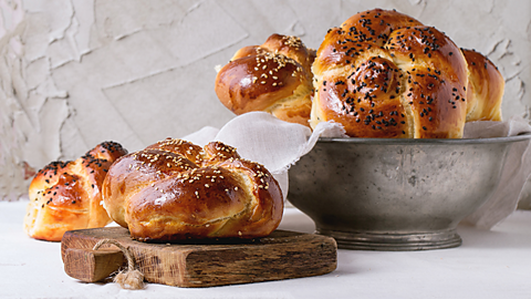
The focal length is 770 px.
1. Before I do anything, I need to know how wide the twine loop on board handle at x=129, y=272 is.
1.6 centimetres
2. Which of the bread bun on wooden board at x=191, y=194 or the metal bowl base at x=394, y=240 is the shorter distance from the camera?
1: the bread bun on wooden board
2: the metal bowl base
1
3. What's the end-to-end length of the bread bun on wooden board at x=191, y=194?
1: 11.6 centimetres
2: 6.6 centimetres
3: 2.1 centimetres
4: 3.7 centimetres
1
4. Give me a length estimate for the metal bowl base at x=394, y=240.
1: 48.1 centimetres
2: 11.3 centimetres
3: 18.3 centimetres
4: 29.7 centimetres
2
